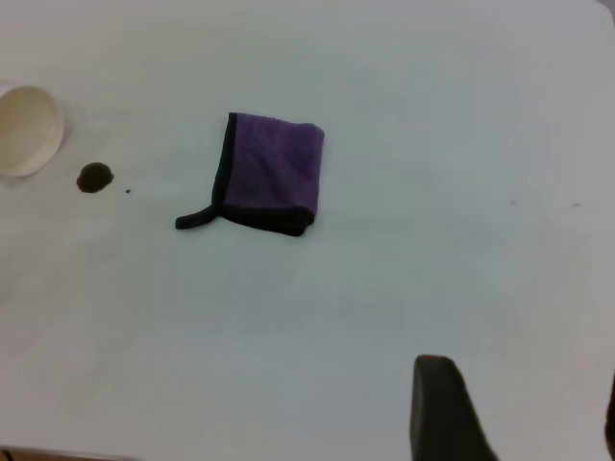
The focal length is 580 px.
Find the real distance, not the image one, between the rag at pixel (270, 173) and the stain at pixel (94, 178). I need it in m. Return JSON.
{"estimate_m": 0.175}

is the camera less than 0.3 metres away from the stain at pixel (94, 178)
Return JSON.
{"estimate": false}

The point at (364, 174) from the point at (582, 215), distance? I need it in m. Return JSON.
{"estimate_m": 0.205}

